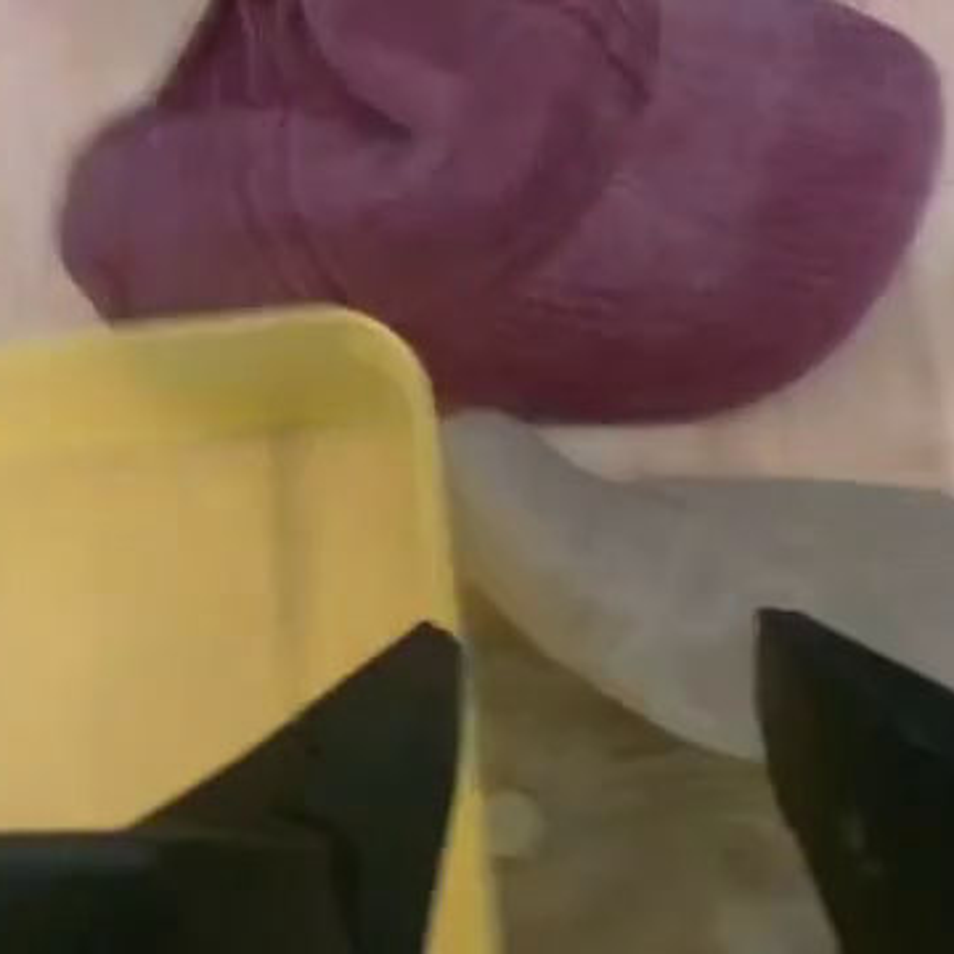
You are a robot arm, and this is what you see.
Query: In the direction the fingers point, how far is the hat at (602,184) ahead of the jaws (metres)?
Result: 0.105
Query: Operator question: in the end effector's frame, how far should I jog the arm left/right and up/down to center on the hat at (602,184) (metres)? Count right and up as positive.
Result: [0.007, 0.053]
